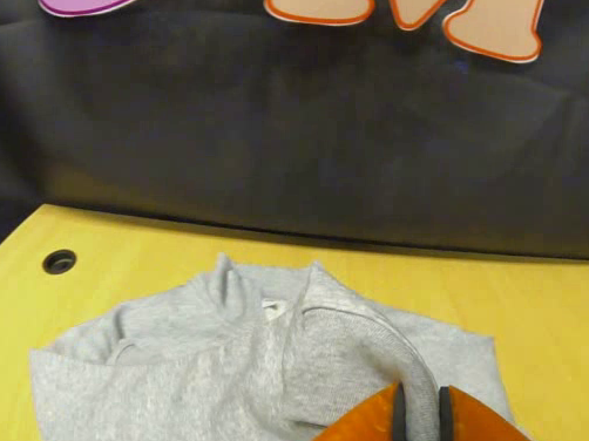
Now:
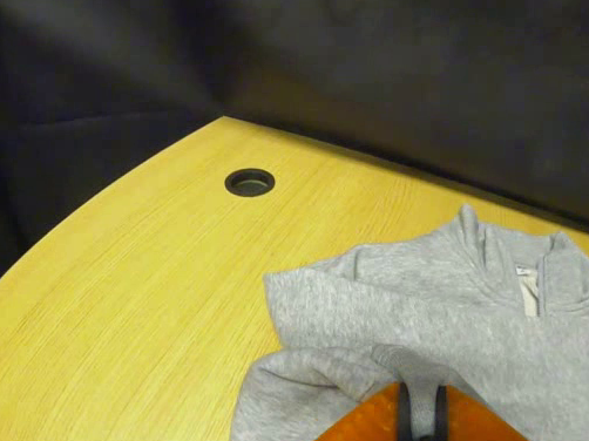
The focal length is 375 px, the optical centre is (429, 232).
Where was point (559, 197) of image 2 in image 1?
[307, 224]
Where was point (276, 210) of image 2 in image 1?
[78, 282]
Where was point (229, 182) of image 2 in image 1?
[46, 264]
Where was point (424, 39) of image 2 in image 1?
[155, 113]
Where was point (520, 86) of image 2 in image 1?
[237, 135]
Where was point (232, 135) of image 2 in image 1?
[49, 221]
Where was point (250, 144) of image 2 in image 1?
[61, 227]
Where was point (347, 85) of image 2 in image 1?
[113, 163]
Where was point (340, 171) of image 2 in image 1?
[124, 239]
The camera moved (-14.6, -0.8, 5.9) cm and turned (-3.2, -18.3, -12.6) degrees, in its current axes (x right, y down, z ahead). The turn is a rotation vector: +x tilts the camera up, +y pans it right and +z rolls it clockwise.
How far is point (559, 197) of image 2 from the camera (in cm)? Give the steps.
Same point in image 1: (307, 224)
Lens distortion: too large to triangulate
Depth ≈ 41.5 cm
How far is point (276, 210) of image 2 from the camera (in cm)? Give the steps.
Same point in image 1: (78, 282)
Lens distortion: too large to triangulate
Depth ≈ 32.5 cm
